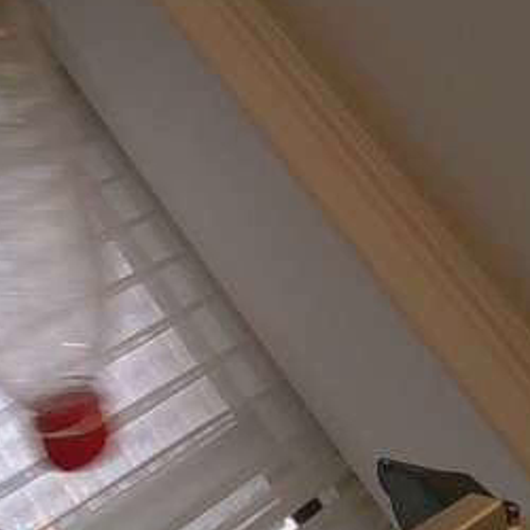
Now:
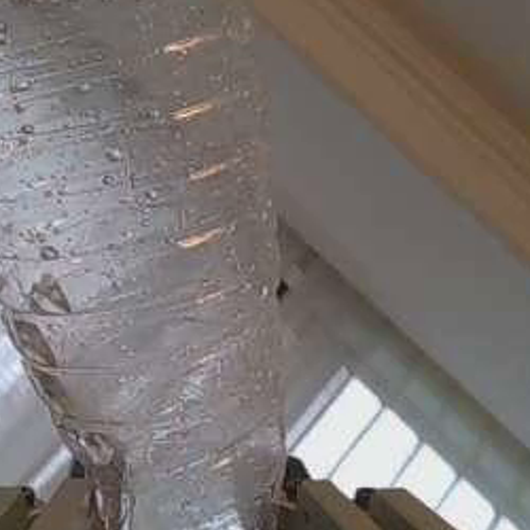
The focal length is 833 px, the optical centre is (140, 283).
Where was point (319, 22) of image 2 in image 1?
[400, 247]
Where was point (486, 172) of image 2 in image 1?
out of view
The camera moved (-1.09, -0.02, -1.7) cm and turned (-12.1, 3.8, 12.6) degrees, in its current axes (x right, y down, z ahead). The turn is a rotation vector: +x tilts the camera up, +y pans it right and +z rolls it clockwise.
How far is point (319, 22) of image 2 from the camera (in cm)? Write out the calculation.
Same point in image 1: (400, 247)
Lens distortion: small
With the camera's turn undone = (400, 247) rotated by (12.1, -3.8, -12.6) degrees = (316, 18)
Parallax in y = 18 - 22 = -4 px, too small to triangulate
Depth by eye ≈ 184.3 cm
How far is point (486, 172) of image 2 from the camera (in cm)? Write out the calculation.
Same point in image 1: out of view, so can't triangulate
Depth by eye ≈ 182.1 cm
